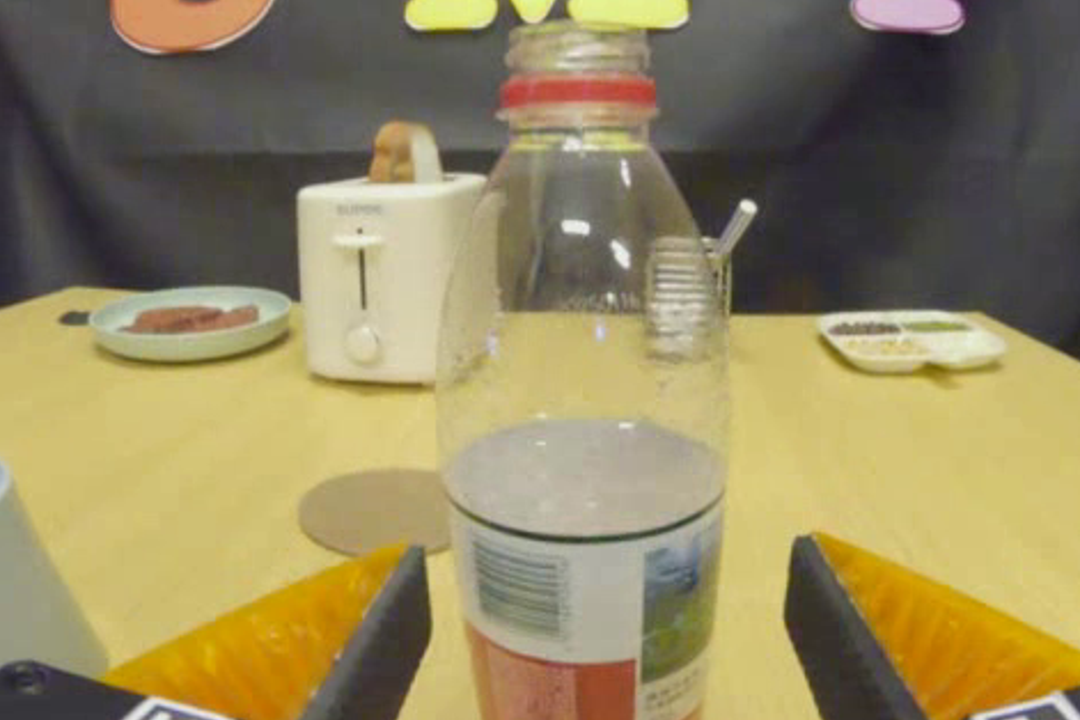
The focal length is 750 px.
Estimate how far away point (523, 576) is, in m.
0.137
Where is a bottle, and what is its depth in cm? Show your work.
Pixel: (588, 308)
Opposite edges: (439, 420), (725, 420)
Size in the image = 725 − 439 = 286 px
Real size ≈ 5.6 cm
Depth = focal length × real size ÷ size in the image = 750 × 5.6 ÷ 286 = 14.7 cm
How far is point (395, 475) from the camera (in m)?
0.381
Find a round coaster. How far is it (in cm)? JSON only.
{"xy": [372, 507], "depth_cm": 34.3}
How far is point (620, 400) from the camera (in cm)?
13.6
